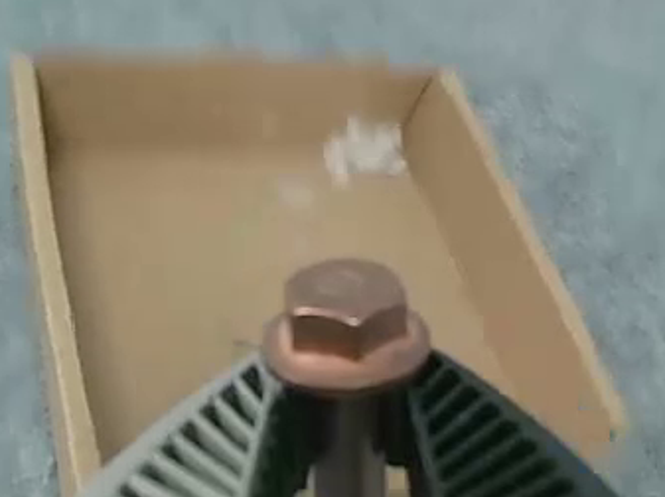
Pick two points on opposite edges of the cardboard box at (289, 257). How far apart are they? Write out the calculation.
Actual size ≈ 15.6 cm
Edges: (36, 278), (538, 238)
Size in the image = sqrt((538 - 36)^2 + (278 - 238)^2) = 504 px
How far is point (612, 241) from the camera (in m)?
0.37
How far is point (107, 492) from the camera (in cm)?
9.4
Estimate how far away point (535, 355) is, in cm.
29.5
